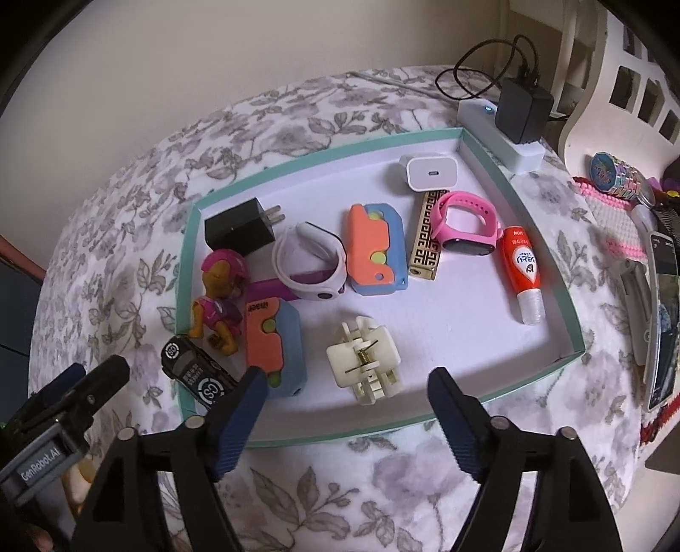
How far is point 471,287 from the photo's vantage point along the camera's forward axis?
0.588ft

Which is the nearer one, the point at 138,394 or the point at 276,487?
the point at 276,487

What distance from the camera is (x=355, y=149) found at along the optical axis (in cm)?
22.1

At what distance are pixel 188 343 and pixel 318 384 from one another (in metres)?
0.100

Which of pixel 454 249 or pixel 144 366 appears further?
pixel 144 366

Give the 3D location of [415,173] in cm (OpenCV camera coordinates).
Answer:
(5.5, -9.7, 18.1)

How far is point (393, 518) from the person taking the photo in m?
0.133

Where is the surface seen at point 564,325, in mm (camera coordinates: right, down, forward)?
(162, 20, 142)

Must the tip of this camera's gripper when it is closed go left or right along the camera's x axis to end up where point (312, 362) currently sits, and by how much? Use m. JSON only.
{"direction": "left", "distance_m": 0.024}

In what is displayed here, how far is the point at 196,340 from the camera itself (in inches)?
7.70

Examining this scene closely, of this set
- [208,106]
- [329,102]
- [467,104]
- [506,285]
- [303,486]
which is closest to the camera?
[303,486]

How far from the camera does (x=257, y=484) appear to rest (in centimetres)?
15.7

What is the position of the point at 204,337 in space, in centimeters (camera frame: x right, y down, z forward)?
(-12.2, 3.3, 20.3)

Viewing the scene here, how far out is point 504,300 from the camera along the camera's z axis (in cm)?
17.1

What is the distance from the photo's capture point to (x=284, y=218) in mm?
231

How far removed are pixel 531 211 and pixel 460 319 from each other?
139mm

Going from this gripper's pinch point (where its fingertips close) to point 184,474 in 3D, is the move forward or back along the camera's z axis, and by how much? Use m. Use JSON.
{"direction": "back", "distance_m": 0.081}

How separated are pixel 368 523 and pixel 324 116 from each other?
1.438 ft

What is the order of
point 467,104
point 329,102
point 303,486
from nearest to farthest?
point 303,486 → point 467,104 → point 329,102

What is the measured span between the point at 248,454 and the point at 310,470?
1.99 inches

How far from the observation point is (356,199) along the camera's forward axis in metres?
0.225

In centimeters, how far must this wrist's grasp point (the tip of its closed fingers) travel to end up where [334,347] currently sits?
1.4

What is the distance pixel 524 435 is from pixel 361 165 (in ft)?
0.830

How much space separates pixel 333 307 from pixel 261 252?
8.7 centimetres

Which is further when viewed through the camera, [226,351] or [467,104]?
[467,104]

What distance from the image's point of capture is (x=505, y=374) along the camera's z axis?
0.154m

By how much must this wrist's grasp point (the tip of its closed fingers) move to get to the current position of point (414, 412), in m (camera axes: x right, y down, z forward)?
(0.045, 0.039, 0.029)
